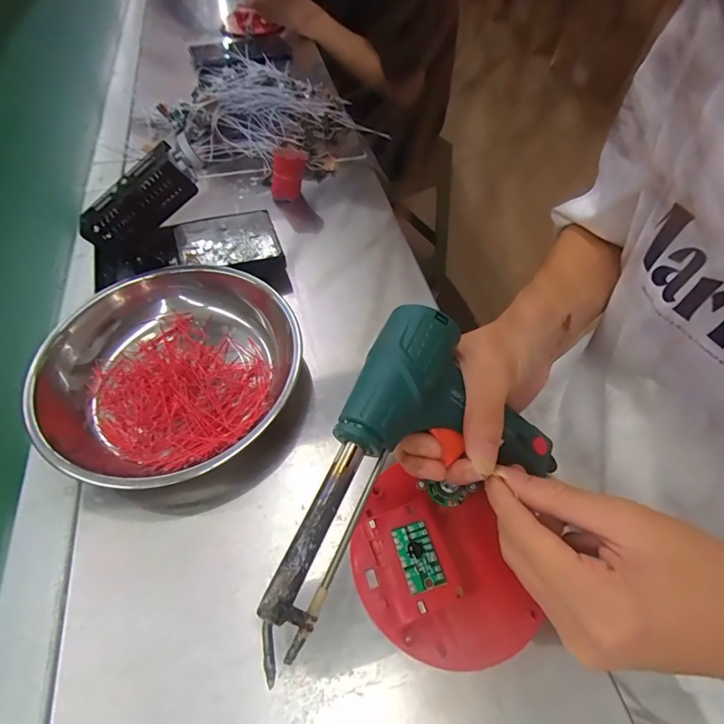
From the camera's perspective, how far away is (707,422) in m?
0.262

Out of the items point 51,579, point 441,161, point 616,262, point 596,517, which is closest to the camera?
point 596,517

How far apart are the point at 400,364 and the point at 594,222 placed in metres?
0.231

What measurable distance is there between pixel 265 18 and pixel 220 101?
0.382 meters

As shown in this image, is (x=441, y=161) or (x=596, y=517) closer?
(x=596, y=517)

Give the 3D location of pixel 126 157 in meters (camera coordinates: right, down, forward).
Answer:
(-0.293, -0.254, 0.513)

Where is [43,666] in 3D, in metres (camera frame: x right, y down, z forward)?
(-0.177, 0.169, 0.229)

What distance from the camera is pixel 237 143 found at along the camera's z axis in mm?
531

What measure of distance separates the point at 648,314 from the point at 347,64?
0.754m

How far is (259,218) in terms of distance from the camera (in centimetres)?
42.2

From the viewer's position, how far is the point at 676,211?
0.240 meters

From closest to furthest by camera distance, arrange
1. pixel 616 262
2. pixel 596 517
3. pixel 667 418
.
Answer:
pixel 596 517 → pixel 667 418 → pixel 616 262

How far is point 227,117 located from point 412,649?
22.18 inches

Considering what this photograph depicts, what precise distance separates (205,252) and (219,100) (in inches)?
8.28

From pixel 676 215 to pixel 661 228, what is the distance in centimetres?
1.2

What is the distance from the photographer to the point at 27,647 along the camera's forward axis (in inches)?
9.23

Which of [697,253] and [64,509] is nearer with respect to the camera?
[697,253]

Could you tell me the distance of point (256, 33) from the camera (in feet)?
2.371

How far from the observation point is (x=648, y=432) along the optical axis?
306 millimetres

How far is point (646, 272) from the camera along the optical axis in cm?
26.5

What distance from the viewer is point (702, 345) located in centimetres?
24.2

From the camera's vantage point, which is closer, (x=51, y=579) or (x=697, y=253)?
(x=697, y=253)

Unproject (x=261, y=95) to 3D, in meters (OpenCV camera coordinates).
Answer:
(-0.120, -0.317, 0.490)
